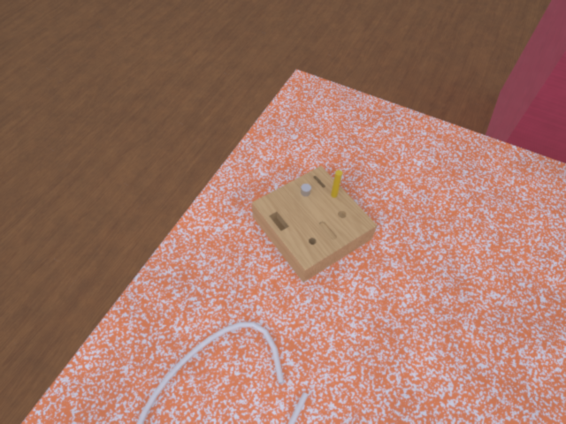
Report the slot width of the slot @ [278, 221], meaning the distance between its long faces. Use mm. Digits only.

10

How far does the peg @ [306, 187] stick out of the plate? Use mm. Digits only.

9

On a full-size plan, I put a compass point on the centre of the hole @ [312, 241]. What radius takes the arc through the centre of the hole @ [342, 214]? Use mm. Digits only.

48

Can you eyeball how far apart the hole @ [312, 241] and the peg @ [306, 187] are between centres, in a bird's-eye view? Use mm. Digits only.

63

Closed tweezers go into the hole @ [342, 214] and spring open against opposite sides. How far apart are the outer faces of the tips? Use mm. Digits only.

9

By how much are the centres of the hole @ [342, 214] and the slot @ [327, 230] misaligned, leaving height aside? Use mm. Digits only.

27

